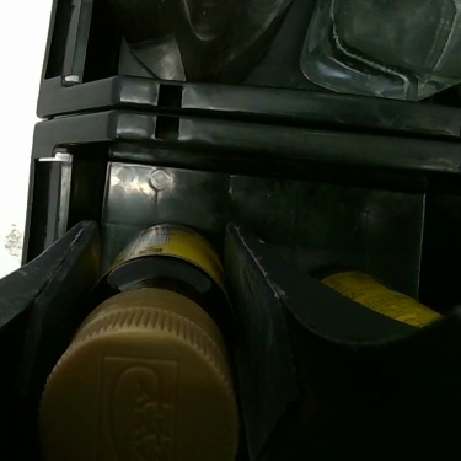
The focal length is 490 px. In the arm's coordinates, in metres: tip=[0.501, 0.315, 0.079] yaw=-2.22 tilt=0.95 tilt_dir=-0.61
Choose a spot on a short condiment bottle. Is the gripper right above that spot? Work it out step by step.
Short condiment bottle: pixel (141, 381)
Going straight down, the gripper lands at: (160, 232)
Error right in the image ≈ 0.003 m
Error up in the image ≈ -0.018 m
Image right, in the arm's axes = (cos(yaw), sin(yaw)) = (cos(-2.22), sin(-2.22)) = (-0.605, -0.797)
Image up, in the arm's axes = (-sin(yaw), cos(yaw)) = (0.797, -0.605)
Move = error right × image right + error up × image up = 0.003 × (-0.605, -0.797) + (-0.018) × (0.797, -0.605) = (-0.016, 0.008) m
New position = tip + move = (0.501, 0.315) + (-0.016, 0.008) = (0.485, 0.323) m
Distance to move = √((-0.016)² + 0.008²) = 0.018 m
Lined up (within 0.02 m)? 0.018 < 0.02, so yes
